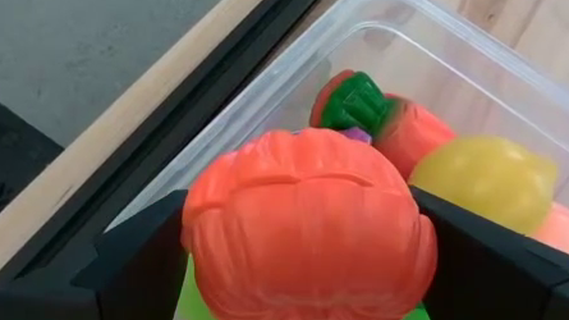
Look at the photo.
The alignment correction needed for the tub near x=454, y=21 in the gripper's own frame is 7.0 centimetres to the right and 4.1 centimetres up.
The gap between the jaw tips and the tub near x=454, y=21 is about 11.0 centimetres.
